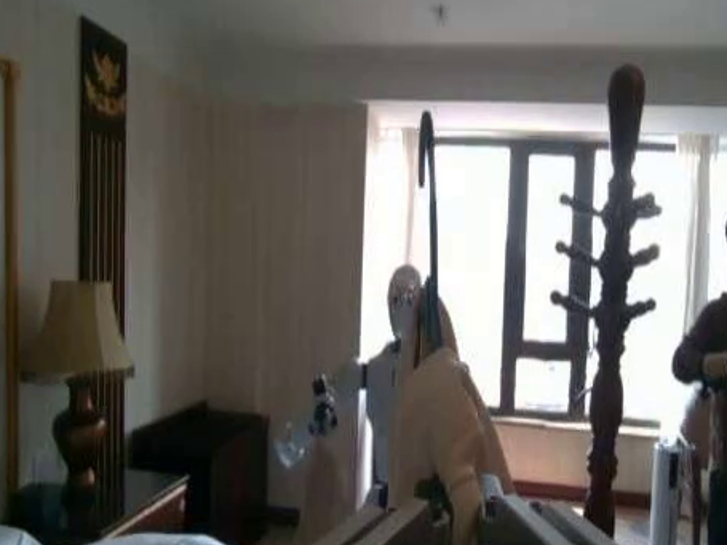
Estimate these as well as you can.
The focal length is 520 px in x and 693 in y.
true distance the lamp at (75, 360) to the surface at (214, 446): 1.0 m
true distance the surface at (266, 254) to the dark wooden coat stand at (614, 296): 3.0 m
true distance the surface at (689, 277) to the surface at (211, 294): 3.8 m
true distance the surface at (51, 72) to the surface at (353, 336): 2.1 m
the lamp at (75, 360) z-depth: 2.3 m
the dark wooden coat stand at (614, 296) depth estimate: 1.2 m
